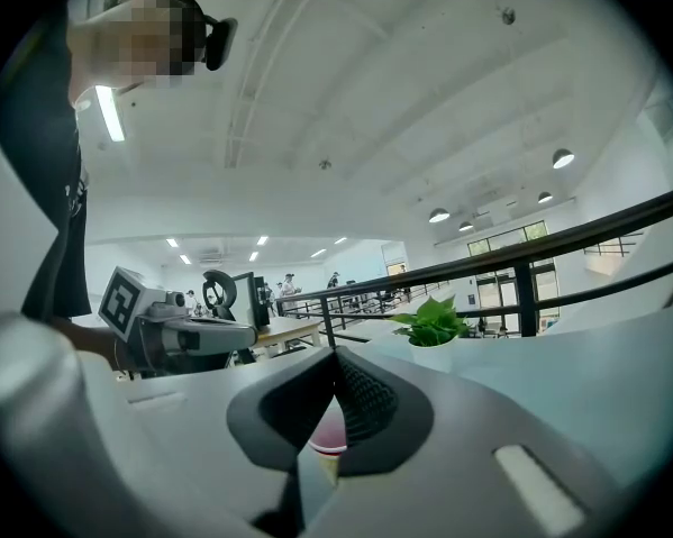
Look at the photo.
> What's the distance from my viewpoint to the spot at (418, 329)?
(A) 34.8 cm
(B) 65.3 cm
(A)
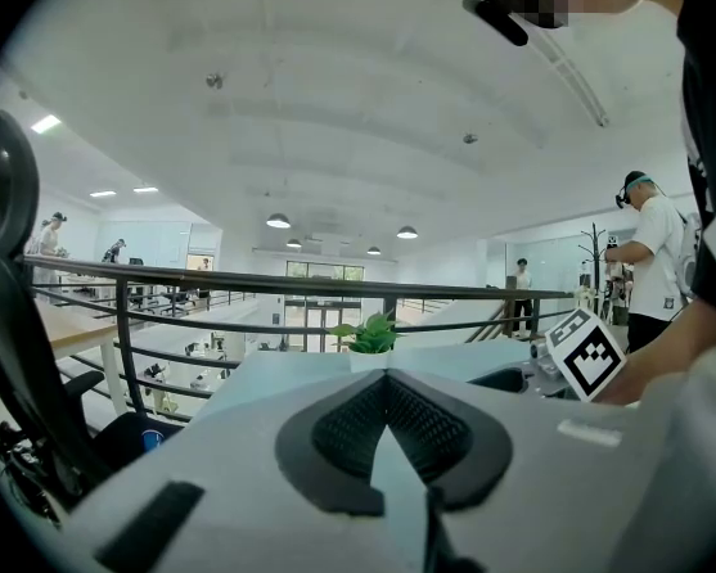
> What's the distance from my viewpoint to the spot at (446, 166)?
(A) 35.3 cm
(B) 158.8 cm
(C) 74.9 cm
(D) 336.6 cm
(D)
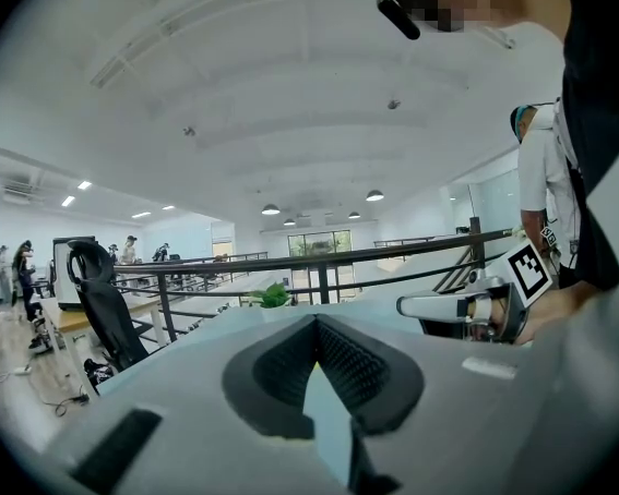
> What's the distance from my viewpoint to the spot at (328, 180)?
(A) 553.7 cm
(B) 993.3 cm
(A)
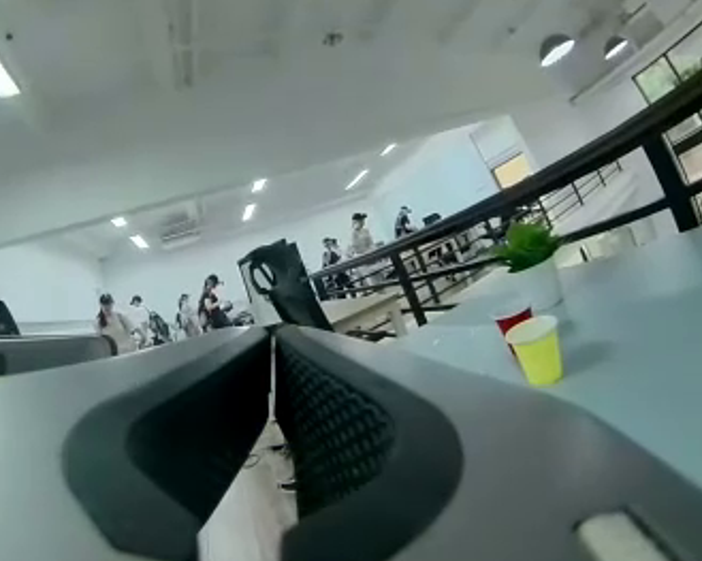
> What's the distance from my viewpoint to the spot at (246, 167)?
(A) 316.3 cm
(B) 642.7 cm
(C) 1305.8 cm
(A)
